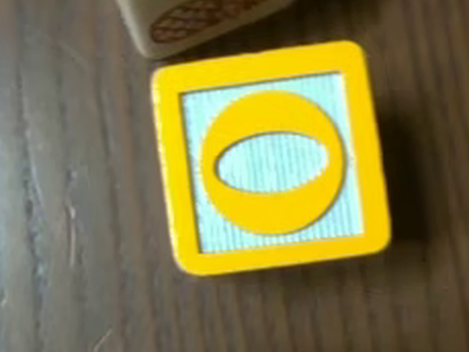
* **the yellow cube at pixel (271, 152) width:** 2.9 cm
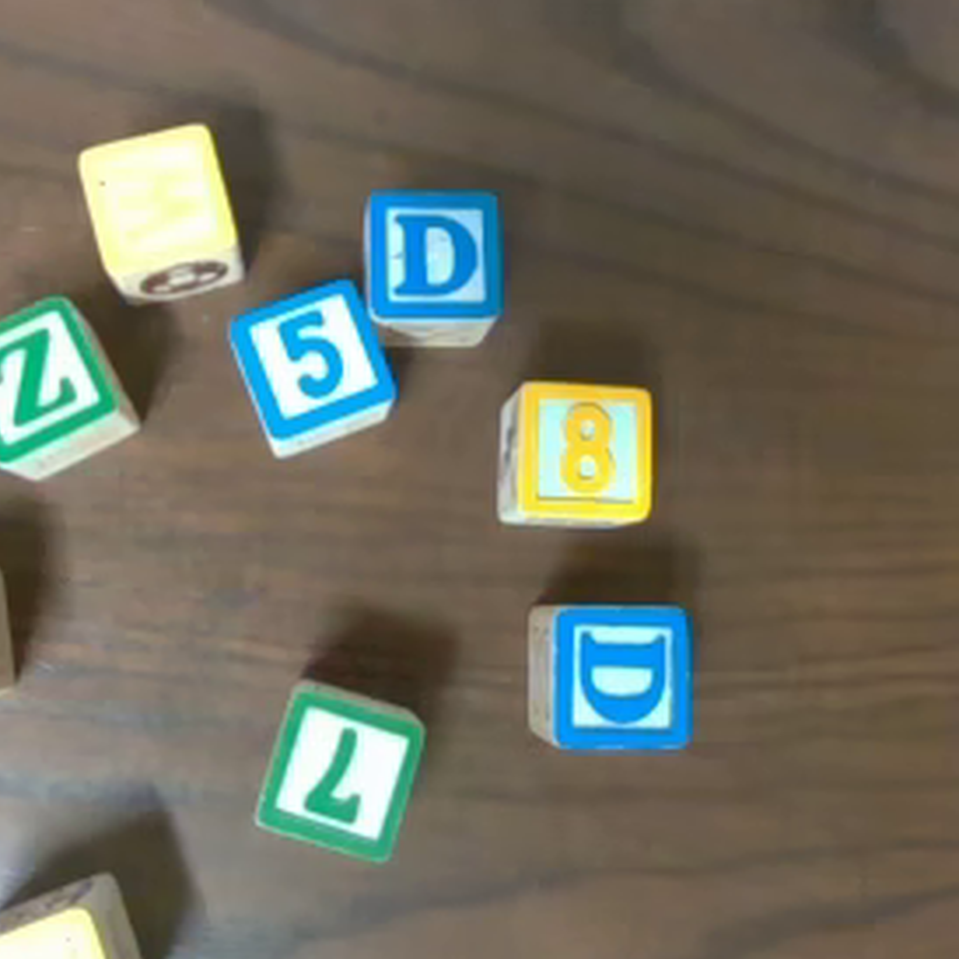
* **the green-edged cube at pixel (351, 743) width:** 3.0 cm
